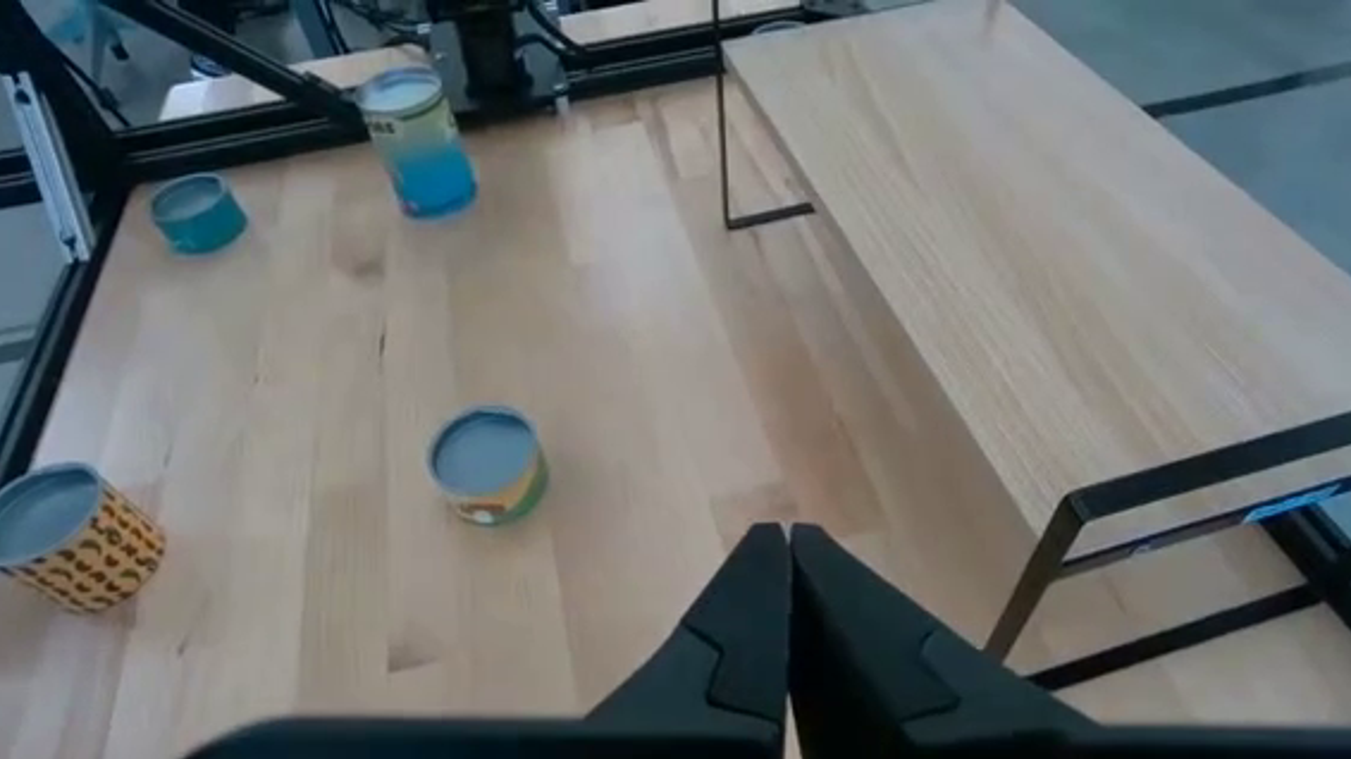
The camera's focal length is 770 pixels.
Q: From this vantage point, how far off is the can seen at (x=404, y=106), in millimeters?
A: 576 millimeters
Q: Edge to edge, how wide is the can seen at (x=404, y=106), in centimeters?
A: 6 centimeters
